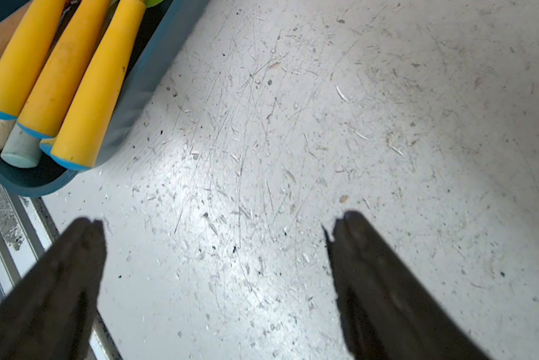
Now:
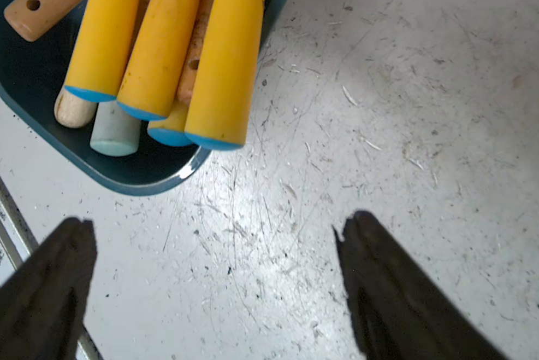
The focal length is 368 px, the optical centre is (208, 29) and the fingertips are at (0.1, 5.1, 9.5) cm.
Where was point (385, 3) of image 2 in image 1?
[371, 17]
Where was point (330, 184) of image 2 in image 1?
[325, 169]
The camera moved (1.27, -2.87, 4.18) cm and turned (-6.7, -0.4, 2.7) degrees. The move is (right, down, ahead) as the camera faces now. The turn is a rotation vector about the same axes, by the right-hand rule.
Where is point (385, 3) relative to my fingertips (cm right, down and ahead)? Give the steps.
Match in image 1: (371, 17)
Lens distortion: small
Without the rotation = (371, 17) rotated by (6.7, 0.4, -2.7) degrees = (374, -34)
Shift in y = -34 - 3 = -37 px
Pixels from centre = -34 - 29 = -63 px
Depth = (focal length * move down - pixels from centre * move ahead) / shift = (368 * (-2.87) - (-63) * 4.18) / (-37) = (-1056.16 - (-263.34)) / (-37) = -792.82 / (-37) = 21.4 cm
Right of the camera = (x - centre x) * depth / focal length = (385 - 208) * 21.4 / 368 = 10.3 cm
Down from the camera = (y - centre y) * depth / focal length = (3 - 29) * 21.4 / 368 = -1.5 cm
Offset = (right, down, depth) - fingertips = (10.3, -1.5, 21.4) - (0.1, 5.1, 9.5) = (10.2, -6.6, 11.9) cm
Is that point where the fingertips would close? no
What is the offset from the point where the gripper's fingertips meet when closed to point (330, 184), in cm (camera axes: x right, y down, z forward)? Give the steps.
Match in image 1: (325, 169)
Lens distortion: small
Without the rotation = (325, 169) rotated by (6.7, 0.4, -2.7) degrees = (329, 116)
Shift in y = 116 - 184 = -68 px
Pixels from centre = 116 - 29 = 87 px
Depth = (focal length * move down - pixels from centre * move ahead) / shift = (368 * (-2.87) - 87 * 4.18) / (-68) = (-1056.16 - 363.66) / (-68) = -1419.82 / (-68) = 20.9 cm
Right of the camera ~ 6.9 cm
Down from the camera ~ 8.2 cm
Offset = (right, down, depth) - fingertips = (6.9, 8.2, 20.9) - (0.1, 5.1, 9.5) = (6.8, 3.1, 11.4) cm
Is that point where the fingertips would close? no
